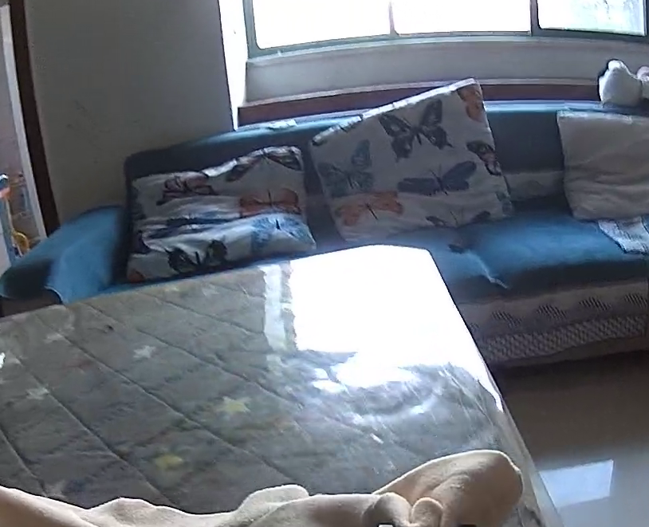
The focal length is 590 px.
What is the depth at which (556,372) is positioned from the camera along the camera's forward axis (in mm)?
1524

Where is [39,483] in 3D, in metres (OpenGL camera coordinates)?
(-0.175, -0.118, -0.308)

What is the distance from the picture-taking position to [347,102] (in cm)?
235.6

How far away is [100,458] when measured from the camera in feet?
1.060

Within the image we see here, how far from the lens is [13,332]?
580 millimetres

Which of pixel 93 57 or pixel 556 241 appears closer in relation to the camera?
pixel 556 241

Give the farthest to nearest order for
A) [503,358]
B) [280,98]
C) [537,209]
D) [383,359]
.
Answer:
[280,98] → [537,209] → [503,358] → [383,359]

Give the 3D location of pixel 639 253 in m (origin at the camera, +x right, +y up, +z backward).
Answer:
(0.823, 0.058, -1.424)

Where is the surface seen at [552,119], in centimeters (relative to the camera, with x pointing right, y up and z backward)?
(75.8, 52.8, -192.1)

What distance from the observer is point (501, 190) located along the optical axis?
1.859 metres

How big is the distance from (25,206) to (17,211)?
0.520ft

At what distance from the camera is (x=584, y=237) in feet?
5.173

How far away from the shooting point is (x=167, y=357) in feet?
1.465

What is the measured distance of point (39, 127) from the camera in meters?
2.043

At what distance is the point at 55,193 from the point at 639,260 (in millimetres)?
1992

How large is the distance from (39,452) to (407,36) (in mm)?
2605

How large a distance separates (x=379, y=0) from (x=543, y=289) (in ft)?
5.820

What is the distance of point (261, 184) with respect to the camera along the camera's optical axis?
189.7 cm

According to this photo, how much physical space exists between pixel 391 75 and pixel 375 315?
2303 millimetres

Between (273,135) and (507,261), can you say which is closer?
(507,261)

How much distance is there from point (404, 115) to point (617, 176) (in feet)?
2.415

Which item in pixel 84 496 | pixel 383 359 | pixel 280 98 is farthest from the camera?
pixel 280 98

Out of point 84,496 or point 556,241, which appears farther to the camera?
point 556,241
